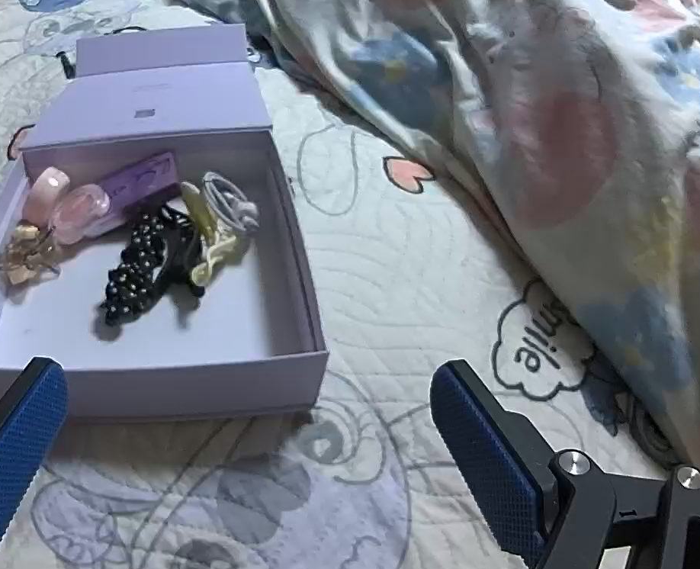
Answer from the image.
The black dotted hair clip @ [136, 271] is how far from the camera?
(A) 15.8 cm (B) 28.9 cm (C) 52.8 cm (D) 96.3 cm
(B) 28.9 cm
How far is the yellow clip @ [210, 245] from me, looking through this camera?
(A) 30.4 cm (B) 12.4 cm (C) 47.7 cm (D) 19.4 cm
(A) 30.4 cm
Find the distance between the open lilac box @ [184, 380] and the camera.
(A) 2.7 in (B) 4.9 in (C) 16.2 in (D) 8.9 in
(D) 8.9 in
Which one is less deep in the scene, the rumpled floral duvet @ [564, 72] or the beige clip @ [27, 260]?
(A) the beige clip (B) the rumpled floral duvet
(A) the beige clip
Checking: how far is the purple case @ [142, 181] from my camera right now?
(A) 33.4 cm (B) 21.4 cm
(A) 33.4 cm
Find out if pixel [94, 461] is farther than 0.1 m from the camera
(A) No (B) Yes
(B) Yes
